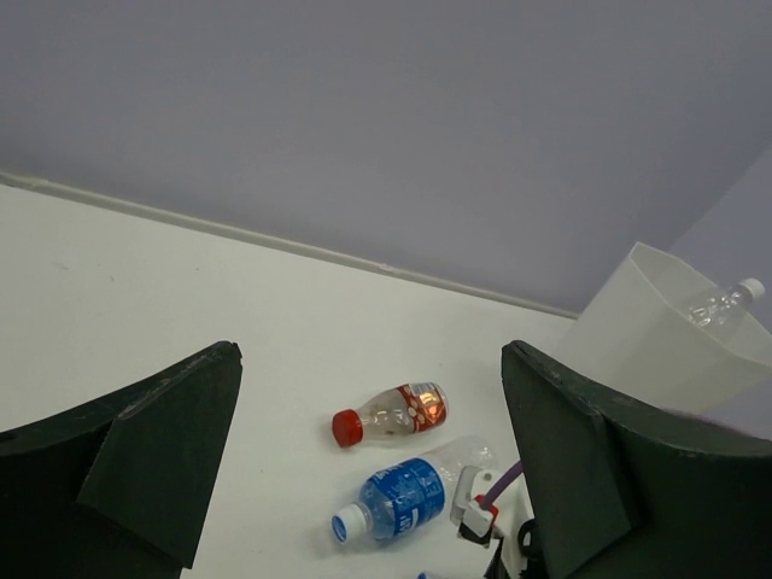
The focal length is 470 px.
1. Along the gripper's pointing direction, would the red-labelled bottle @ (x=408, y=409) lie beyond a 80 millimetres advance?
Yep.
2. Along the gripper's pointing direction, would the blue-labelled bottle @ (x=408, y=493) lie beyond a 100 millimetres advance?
Nope.
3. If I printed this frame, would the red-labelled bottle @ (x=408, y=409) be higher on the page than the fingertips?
Nope.
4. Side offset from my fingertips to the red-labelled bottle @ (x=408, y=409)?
Approximately 29 millimetres to the right.
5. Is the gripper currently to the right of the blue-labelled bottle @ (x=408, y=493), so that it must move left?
Nope.
